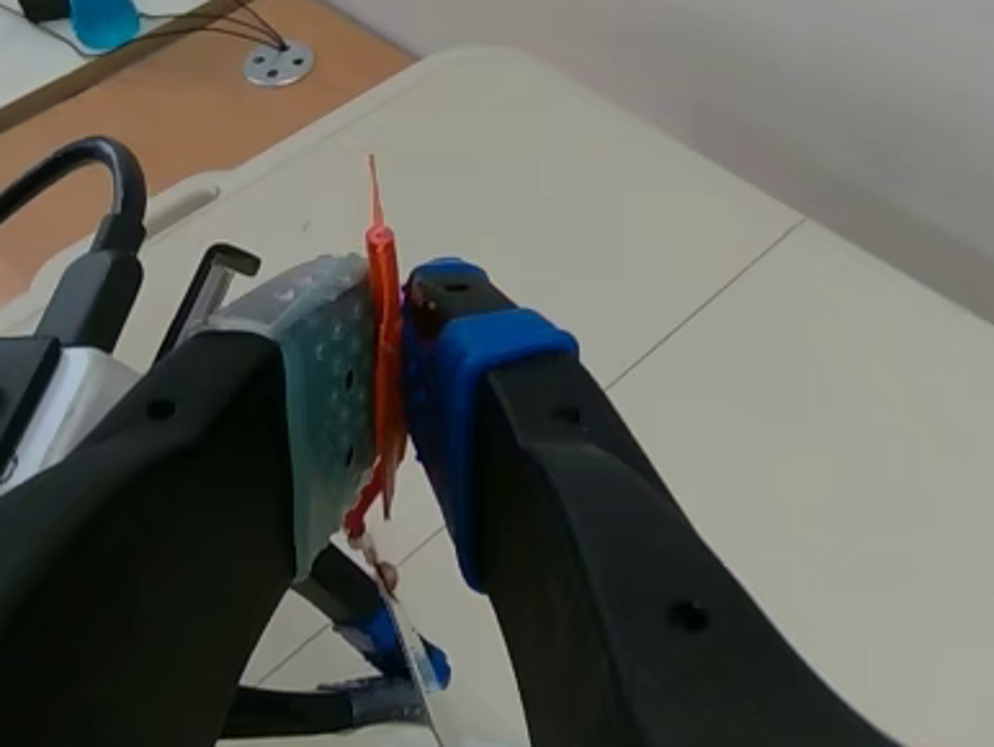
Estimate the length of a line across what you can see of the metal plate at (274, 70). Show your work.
True size ≈ 7.2 cm
Edges: (245, 64), (312, 64)
Size in the image = 312 − 245 = 67 px
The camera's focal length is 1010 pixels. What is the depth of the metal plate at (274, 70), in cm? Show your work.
Distance from the camera = focal length × true size ÷ size in the image = 1010 × 7.2 ÷ 67 = 108.5 cm
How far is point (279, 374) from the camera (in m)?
0.102
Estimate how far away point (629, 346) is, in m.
0.518
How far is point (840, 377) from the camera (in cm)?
49.9
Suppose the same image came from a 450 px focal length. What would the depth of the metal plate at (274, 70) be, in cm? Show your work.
Distance from the camera = focal length × true size ÷ size in the image = 450 × 7.2 ÷ 67 = 48.4 cm
